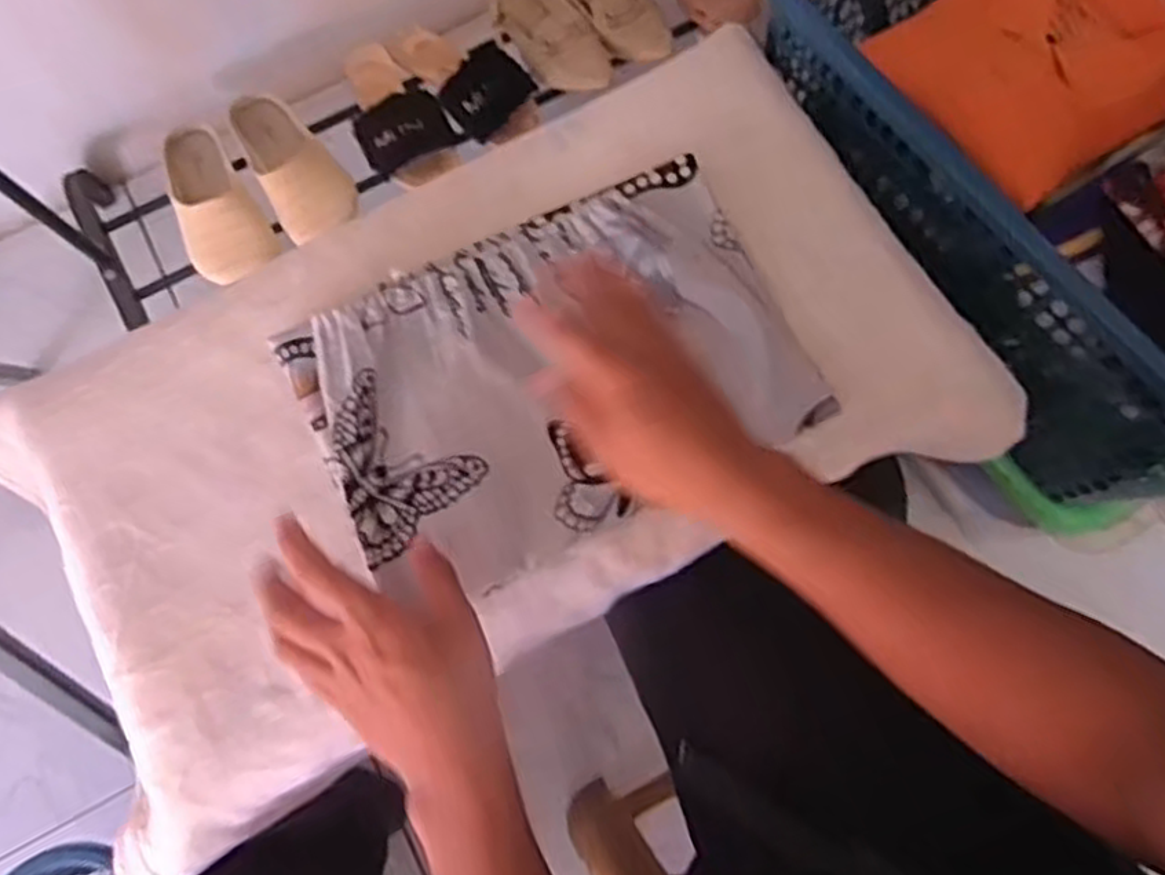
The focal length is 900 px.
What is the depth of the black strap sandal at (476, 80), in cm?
114.4
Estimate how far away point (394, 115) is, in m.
1.106
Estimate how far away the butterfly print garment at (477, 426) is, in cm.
60.6
